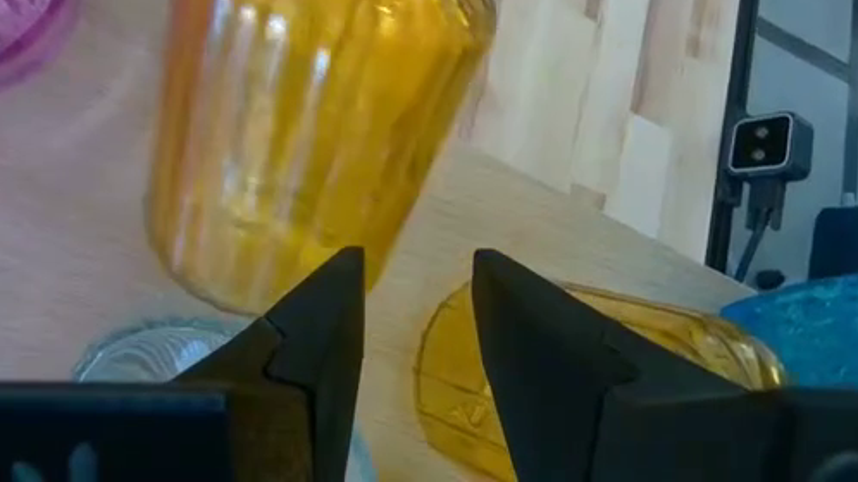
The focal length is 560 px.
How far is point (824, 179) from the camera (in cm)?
182.3
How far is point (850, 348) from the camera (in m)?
0.173
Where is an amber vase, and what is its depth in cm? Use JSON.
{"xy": [331, 23], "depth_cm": 9.1}
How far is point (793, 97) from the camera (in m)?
1.833
